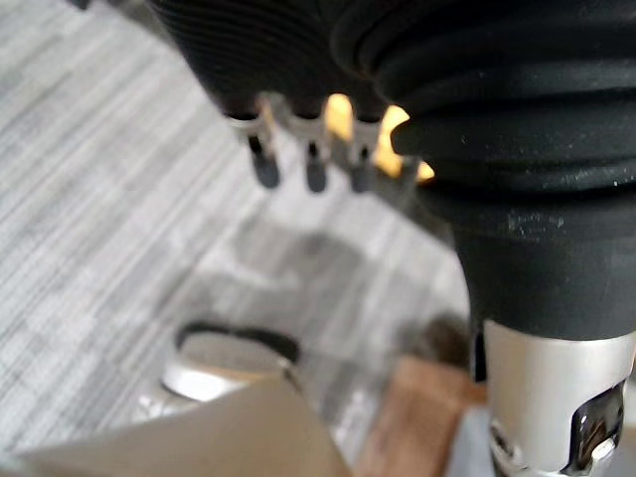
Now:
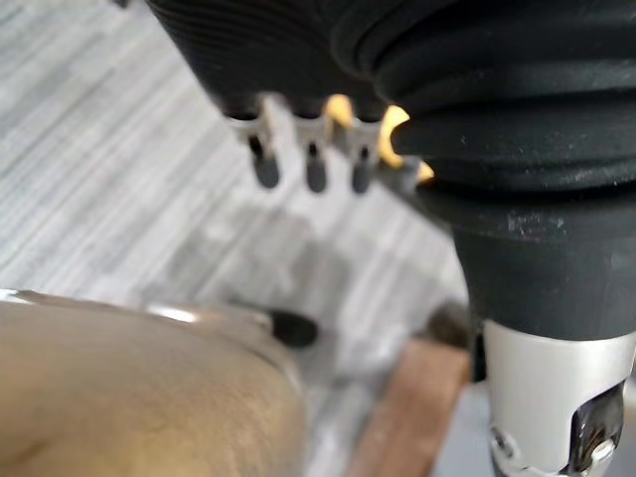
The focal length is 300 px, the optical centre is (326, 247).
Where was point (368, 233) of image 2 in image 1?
[353, 240]
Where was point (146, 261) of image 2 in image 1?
[102, 279]
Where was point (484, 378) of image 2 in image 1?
on the gripper
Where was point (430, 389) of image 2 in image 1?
[427, 413]
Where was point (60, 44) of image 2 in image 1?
[14, 47]
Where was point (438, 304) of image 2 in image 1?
[433, 316]
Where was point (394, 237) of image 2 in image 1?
[381, 244]
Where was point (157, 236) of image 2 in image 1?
[116, 249]
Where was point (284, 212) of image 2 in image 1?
[261, 220]
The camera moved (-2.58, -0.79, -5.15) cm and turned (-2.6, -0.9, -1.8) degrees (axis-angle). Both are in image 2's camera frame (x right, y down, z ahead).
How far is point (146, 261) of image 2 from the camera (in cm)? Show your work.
In image 1: (102, 279)
Lens distortion: small
Without the rotation = (102, 279) rotated by (2.6, 0.9, 1.8) degrees = (109, 258)
Disparity in x = 109 − 146 = -37 px
Pixels from centre = 109 − 326 = -217 px
Depth = (focal length × move right − pixels from centre × move ahead) ÷ disparity = (300 × (-2.58) − (-217) × (-5.15)) ÷ (-37) = (-774 − 1117.55) ÷ (-37) = -1891.55 ÷ (-37) = 51.1 cm
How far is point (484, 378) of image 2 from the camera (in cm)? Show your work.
In image 1: it moves with the camera, so can't triangulate
Depth ≈ 8.1 cm
